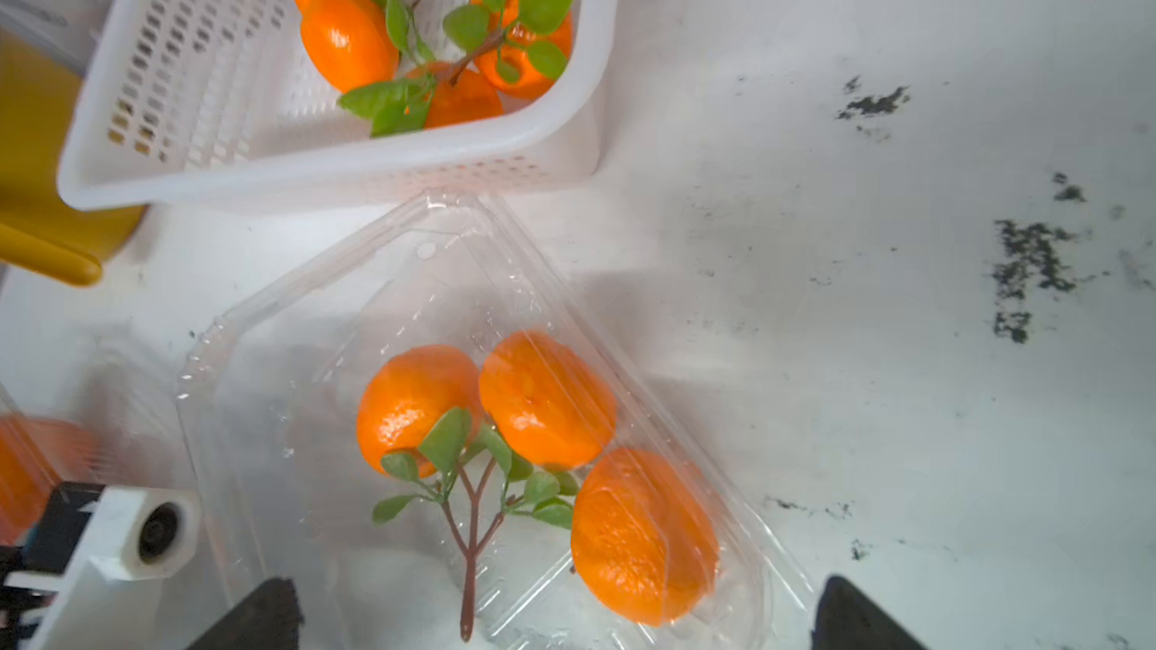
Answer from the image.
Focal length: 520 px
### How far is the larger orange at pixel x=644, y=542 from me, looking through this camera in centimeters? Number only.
18.8

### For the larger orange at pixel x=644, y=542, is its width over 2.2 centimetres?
Yes.

